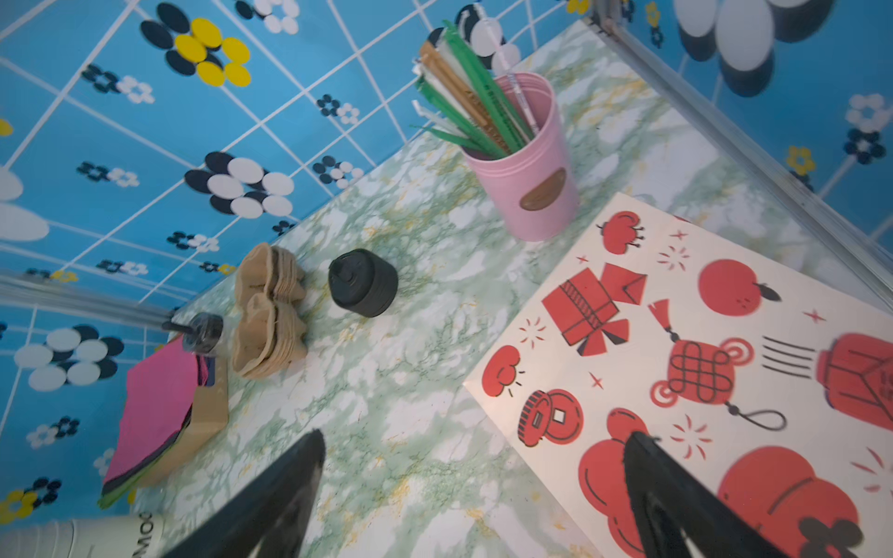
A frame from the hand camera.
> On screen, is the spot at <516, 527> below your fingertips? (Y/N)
Y
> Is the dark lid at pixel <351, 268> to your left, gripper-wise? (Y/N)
Y
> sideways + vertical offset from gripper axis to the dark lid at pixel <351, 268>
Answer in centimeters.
left: 17.1 centimeters / down: 11.6 centimeters
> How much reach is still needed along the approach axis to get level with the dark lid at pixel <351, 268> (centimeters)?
about 35.0 centimeters
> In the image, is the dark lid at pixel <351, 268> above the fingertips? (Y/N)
Y
